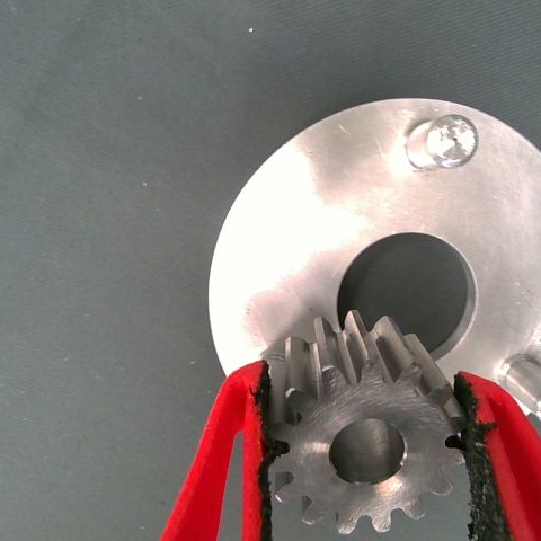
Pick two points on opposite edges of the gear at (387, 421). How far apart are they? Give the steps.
Actual span ≈ 3.7 cm
Opposite edges: (275, 425), (461, 419)
Span in the image = sqrt((461 - 275)^2 + (425 - 419)^2) = 186 px
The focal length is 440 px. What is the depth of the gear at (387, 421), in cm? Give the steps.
Depth = focal length * actual span / span in the image = 440 * 3.7 / 186 = 8.8 cm
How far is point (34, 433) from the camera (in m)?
0.15
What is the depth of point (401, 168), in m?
0.14
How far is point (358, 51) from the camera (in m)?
0.14
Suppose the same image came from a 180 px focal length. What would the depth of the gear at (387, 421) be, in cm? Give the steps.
Depth = focal length * actual span / span in the image = 180 * 3.7 / 186 = 3.6 cm
